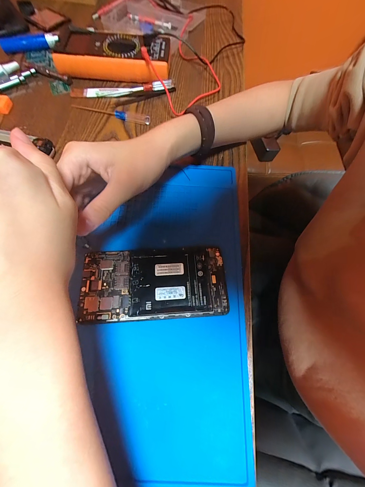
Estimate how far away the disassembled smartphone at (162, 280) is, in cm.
21.0
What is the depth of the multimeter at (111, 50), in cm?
33.6
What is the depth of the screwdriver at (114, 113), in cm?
30.7
